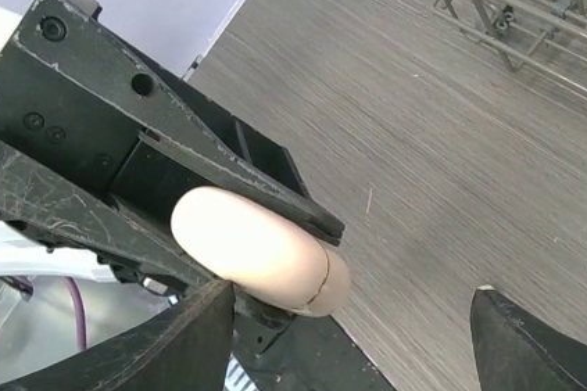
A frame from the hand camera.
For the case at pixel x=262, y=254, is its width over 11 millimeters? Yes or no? Yes.
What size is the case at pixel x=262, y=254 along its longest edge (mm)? 56 millimeters.
